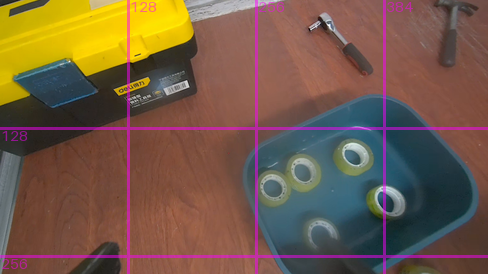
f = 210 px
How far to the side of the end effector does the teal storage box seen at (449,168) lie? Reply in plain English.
27.3 cm to the right to line up with the teal storage box seen at (449,168).

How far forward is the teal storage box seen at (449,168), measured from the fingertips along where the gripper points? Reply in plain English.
Estimated 14.4 cm.

